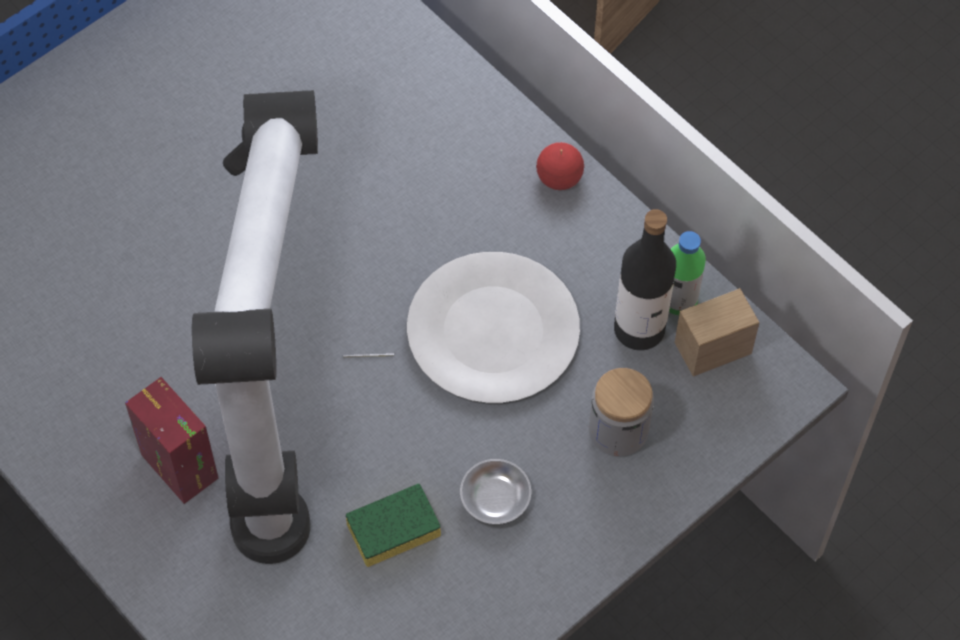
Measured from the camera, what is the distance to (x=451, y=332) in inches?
119.45

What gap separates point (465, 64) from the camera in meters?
3.276

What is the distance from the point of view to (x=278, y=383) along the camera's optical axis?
299.6 cm

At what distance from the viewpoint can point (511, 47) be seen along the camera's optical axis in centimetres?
336.4

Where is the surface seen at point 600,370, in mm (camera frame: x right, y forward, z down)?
(175, 3009, 73)

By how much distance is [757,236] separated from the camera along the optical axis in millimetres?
3099

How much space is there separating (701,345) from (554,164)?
1.258ft

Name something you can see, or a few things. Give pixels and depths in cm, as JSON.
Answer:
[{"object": "bowl", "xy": [495, 491], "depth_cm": 290.9}, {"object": "bottle", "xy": [645, 287], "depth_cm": 286.7}]

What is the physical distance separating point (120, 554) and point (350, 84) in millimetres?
849

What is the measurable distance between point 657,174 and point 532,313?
346 millimetres

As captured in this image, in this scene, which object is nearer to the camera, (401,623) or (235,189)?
(401,623)

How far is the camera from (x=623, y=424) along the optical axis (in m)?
2.853

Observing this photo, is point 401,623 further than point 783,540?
No

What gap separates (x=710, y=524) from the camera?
12.140 feet

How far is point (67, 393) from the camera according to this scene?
298.6 cm

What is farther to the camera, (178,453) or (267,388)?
(178,453)

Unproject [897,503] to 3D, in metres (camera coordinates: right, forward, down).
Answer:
(0.750, 3.723, 0.330)

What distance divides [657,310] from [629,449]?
7.88 inches
